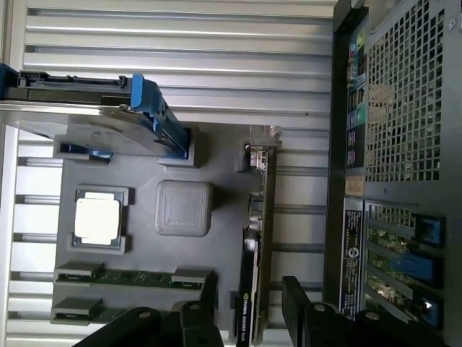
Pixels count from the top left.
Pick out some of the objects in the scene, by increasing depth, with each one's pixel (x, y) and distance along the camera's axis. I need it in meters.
1. gray square block: [182, 207], 0.148 m
2. green RAM module: [102, 276], 0.270 m
3. green RAM module: [101, 314], 0.275 m
4. gray plastic tray: [219, 251], 0.288 m

